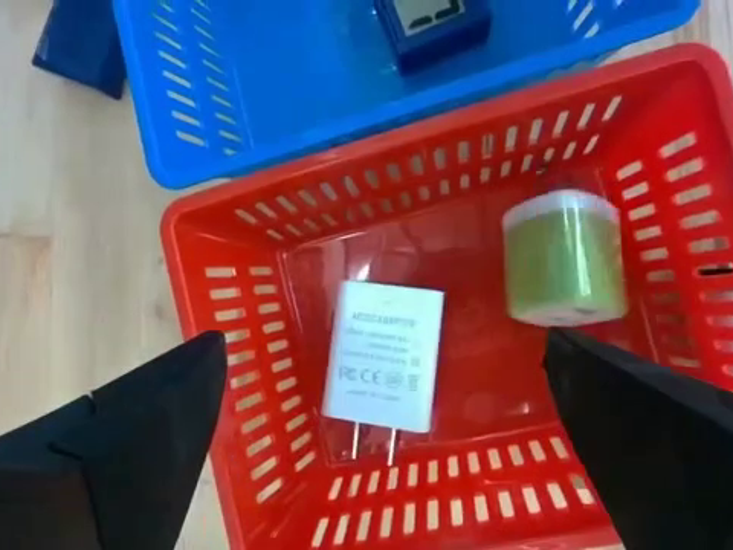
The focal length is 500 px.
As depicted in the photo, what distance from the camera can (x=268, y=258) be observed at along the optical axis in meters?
0.191

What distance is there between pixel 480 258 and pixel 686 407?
0.386ft

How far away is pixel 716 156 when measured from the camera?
0.127 m

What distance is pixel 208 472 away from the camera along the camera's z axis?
0.204m

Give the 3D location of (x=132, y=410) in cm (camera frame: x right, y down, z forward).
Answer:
(-3.3, 1.9, 6.9)

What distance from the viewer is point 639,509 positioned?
81 millimetres

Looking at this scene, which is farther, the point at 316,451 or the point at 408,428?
the point at 316,451

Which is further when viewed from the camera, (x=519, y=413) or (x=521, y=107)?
(x=519, y=413)

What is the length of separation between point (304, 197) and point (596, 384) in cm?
9.9

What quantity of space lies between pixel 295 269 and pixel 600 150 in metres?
0.118

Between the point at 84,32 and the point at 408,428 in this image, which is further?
the point at 84,32

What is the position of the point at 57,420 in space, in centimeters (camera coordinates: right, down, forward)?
(-4.1, 1.9, 6.5)

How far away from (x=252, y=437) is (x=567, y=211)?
0.121 meters

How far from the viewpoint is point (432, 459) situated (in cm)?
18.1

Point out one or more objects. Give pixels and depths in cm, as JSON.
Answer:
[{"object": "pale green plug", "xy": [565, 258], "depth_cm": 15.3}, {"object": "white charger", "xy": [384, 356], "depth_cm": 16.7}, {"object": "red basket", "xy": [720, 275], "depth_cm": 13.8}]

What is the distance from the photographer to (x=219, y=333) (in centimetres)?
10.3

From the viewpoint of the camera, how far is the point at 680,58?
0.405ft

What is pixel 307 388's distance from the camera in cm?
19.5
